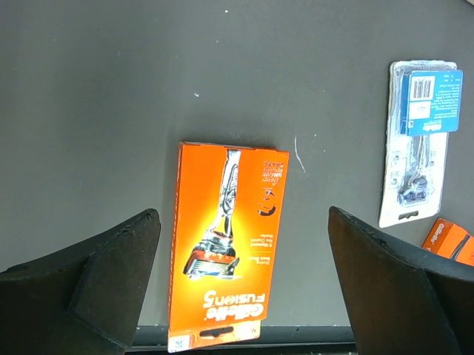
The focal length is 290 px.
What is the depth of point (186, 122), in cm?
25.5
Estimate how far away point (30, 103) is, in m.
0.213
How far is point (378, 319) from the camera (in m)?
0.092
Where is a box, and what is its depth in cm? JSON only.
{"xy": [229, 186], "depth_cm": 25.7}
